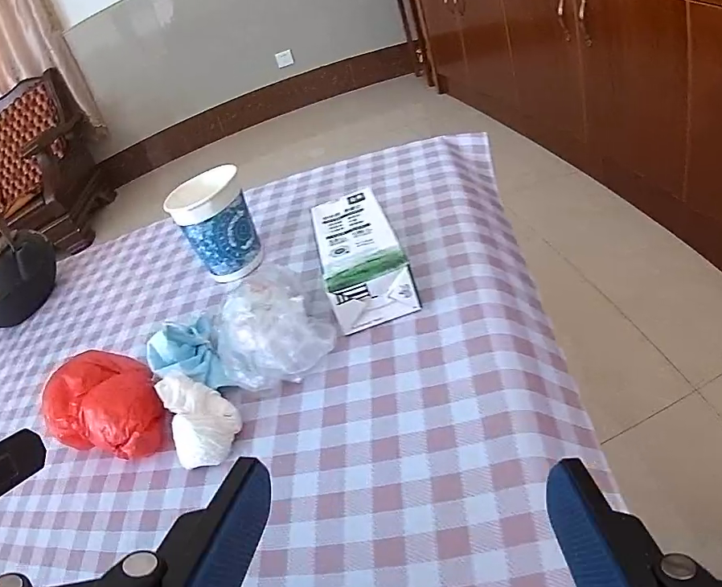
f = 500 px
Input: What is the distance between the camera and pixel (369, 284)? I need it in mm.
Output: I'd estimate 299 millimetres.
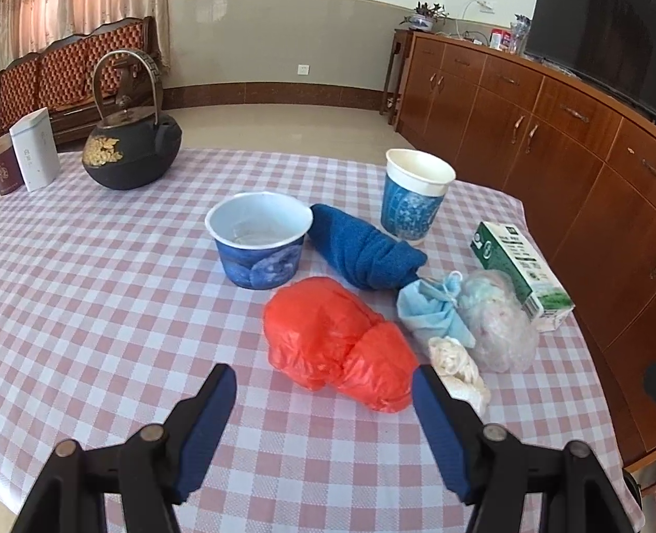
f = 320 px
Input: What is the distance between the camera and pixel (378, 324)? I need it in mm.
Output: I'd estimate 191 millimetres.
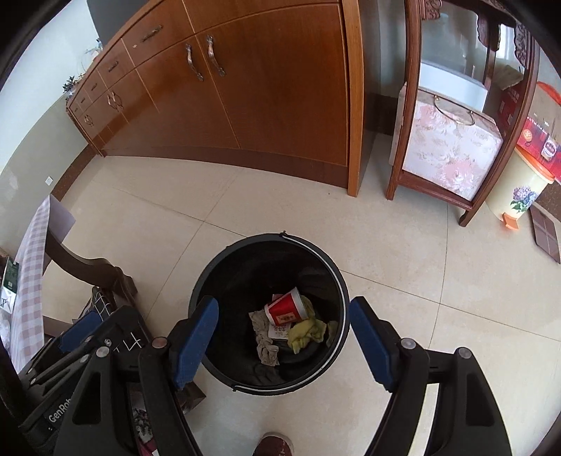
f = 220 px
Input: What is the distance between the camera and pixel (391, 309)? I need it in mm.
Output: I'd estimate 465 millimetres.
